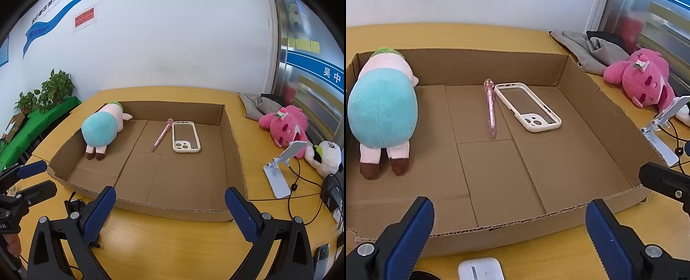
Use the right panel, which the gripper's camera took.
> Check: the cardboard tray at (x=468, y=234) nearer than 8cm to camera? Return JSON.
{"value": false}
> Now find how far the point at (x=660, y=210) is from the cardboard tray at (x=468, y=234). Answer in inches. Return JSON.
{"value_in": 12.5}
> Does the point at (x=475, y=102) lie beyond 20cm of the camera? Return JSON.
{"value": true}
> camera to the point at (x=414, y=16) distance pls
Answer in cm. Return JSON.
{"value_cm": 75.1}
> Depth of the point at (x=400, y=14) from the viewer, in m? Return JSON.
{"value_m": 0.726}
